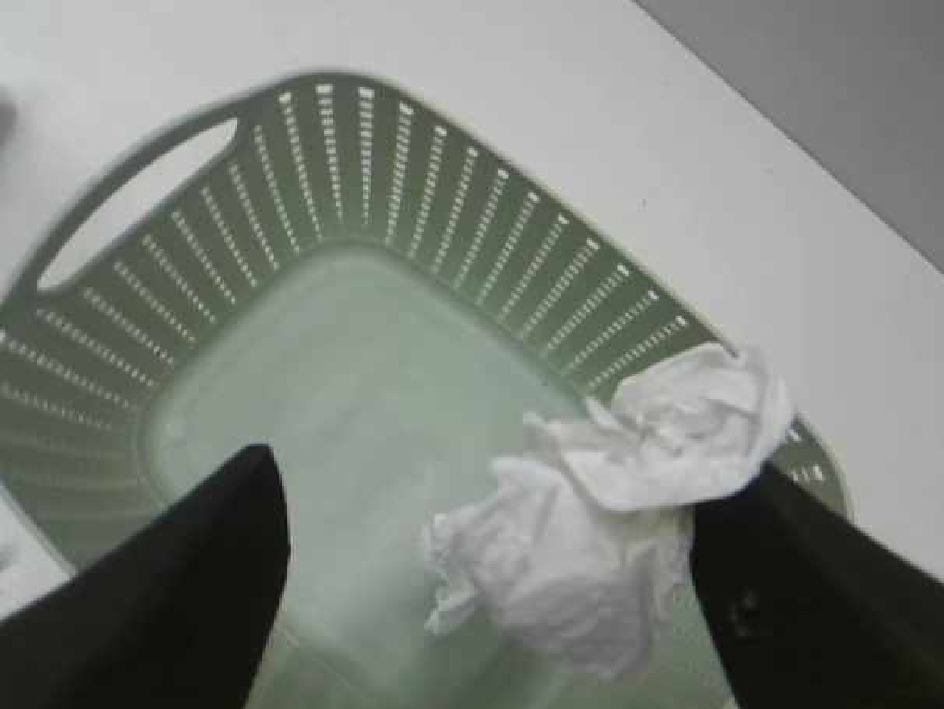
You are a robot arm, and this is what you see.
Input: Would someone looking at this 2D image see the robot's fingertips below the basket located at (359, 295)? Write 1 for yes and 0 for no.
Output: 1.
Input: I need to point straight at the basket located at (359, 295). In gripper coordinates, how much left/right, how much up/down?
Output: The sideways and vertical offset from the gripper's axis to the basket located at (359, 295) is 48 mm to the left and 30 mm down.
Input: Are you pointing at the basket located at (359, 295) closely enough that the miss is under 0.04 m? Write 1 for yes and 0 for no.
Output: 0
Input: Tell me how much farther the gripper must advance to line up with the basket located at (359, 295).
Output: The approach depth from the fingertips to the basket located at (359, 295) is about 175 mm.
